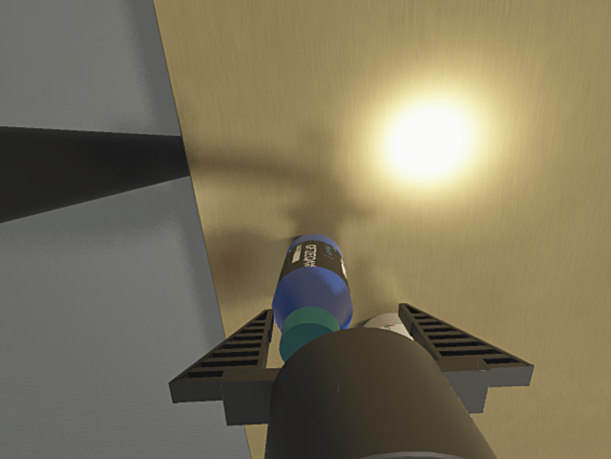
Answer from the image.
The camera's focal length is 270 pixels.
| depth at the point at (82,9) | 91.0 centimeters |
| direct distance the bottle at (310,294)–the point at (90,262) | 143.4 centimeters |
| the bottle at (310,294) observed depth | 14.2 centimeters |
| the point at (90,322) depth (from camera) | 130.2 centimeters |
